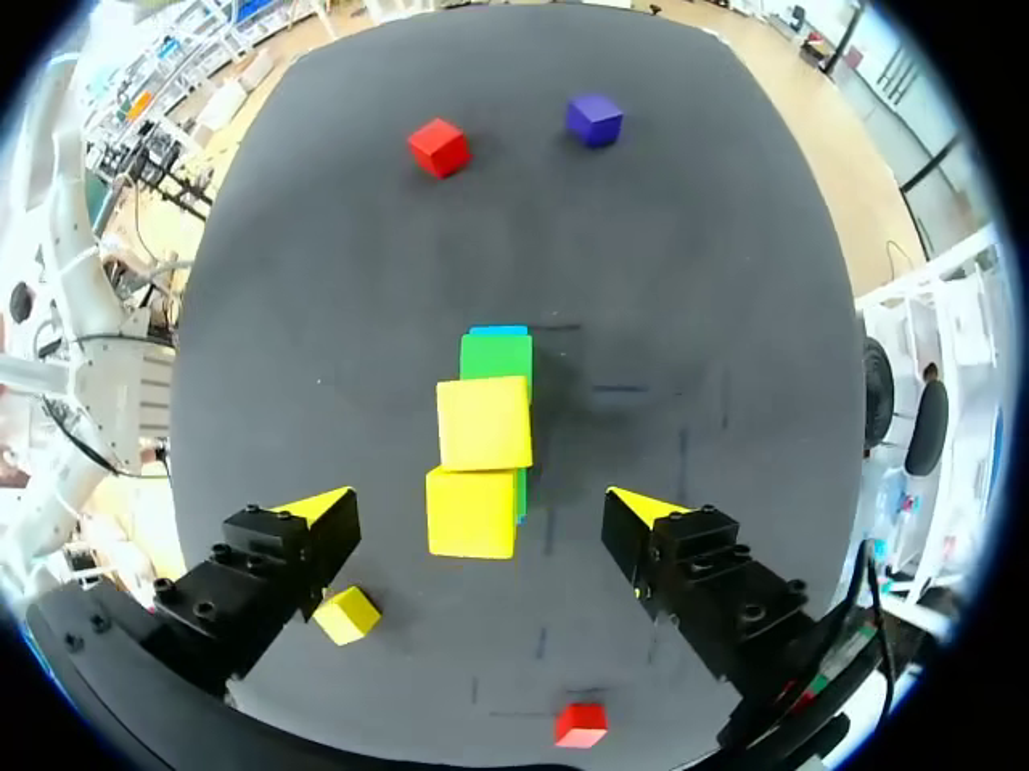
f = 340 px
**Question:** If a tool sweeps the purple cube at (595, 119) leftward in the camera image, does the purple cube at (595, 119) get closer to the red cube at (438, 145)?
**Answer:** yes

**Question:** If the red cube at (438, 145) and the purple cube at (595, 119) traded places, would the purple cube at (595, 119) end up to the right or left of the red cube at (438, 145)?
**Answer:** left

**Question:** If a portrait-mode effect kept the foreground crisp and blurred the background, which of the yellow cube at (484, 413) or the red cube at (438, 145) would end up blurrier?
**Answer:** the red cube

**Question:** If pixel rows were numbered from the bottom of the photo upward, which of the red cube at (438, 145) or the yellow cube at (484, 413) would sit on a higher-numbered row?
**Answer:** the red cube

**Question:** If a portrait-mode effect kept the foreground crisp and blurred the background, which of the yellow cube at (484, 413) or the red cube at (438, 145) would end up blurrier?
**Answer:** the red cube

